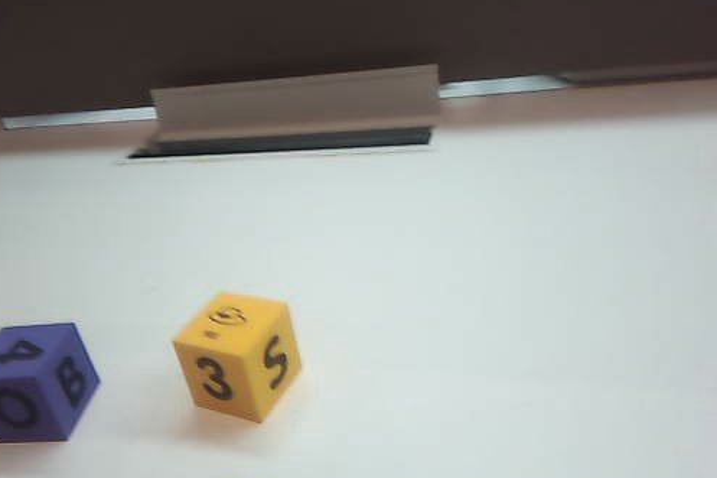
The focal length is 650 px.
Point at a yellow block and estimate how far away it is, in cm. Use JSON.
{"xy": [238, 357], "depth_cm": 35.2}
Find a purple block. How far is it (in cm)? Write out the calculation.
Position in the image: (31, 383)
Edges: (25, 327), (32, 441)
Apparent span = √((32 - 25)² + (441 - 327)²) = 114 px
Physical span ≈ 6.9 cm
Distance = focal length × physical span / apparent span = 650 × 6.9 / 114 = 39.3 cm
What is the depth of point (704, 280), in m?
0.414
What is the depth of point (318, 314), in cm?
45.6
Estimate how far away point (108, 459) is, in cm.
37.2
